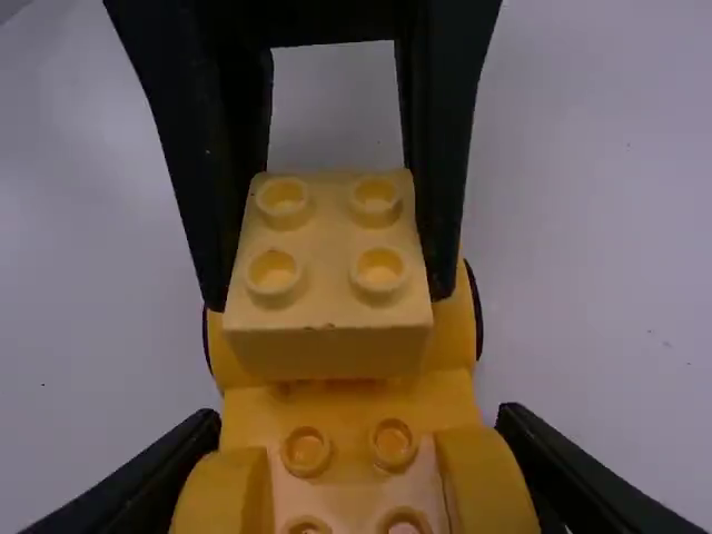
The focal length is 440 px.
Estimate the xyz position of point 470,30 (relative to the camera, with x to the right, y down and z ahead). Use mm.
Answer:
(16, -34, 61)

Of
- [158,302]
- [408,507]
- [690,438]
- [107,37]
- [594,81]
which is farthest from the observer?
[107,37]

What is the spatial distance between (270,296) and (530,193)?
11.3cm

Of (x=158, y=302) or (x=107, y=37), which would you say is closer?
(x=158, y=302)

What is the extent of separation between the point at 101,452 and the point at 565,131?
0.182 m

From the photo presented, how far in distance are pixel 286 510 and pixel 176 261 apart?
0.094 m

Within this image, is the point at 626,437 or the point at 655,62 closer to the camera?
the point at 626,437

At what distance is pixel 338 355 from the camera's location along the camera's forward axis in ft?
0.231

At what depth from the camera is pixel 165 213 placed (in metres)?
0.156

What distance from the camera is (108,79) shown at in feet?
0.730

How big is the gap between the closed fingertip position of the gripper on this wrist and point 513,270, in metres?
0.066

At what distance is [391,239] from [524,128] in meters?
0.124

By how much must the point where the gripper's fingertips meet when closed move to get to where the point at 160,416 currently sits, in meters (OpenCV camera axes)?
(-0.050, 0.002, 0.014)

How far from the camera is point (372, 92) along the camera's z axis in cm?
19.3

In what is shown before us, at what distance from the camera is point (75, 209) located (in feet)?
0.527

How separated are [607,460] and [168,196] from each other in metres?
0.158

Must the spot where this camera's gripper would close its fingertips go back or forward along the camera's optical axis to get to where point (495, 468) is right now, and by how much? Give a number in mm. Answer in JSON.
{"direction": "back", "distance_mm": 28}

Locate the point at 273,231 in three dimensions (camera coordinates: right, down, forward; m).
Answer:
(-0.014, -0.007, 0.075)

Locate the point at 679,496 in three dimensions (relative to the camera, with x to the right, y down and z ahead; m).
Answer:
(0.067, 0.046, 0.089)

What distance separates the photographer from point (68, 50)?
0.810 ft

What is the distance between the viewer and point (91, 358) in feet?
0.397

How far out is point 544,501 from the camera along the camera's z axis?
0.250ft

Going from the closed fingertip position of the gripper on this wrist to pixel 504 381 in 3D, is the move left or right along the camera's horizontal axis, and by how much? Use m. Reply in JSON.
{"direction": "right", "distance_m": 0.036}

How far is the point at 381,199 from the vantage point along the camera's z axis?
0.079 m

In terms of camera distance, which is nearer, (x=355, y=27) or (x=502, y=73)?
(x=355, y=27)

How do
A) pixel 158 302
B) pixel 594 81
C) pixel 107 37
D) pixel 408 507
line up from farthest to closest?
pixel 107 37, pixel 594 81, pixel 158 302, pixel 408 507

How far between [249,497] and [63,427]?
0.073 metres
